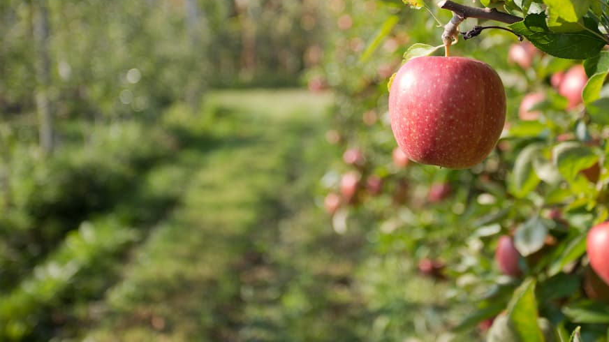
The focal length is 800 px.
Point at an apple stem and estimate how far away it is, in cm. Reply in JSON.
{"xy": [451, 31], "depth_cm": 52.7}
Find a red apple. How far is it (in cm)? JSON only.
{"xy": [446, 110], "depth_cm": 53.6}
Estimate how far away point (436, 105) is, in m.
0.536
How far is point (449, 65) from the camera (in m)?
0.540
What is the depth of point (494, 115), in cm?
55.2
